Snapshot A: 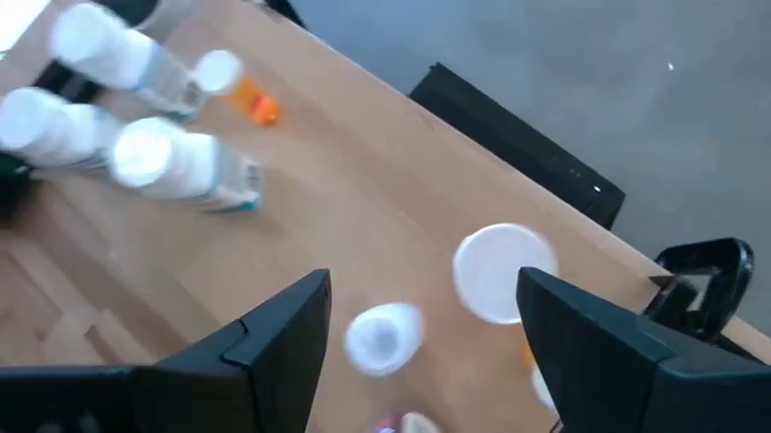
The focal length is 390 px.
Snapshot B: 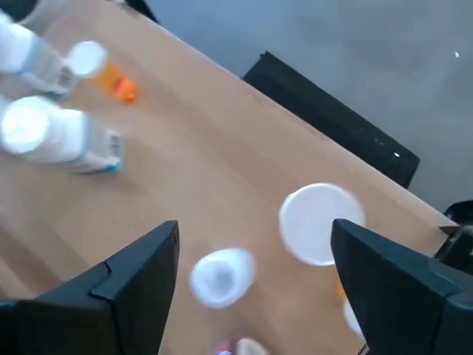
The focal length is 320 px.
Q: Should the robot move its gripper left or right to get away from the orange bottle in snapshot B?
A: right
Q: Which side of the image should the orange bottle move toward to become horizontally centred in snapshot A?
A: right
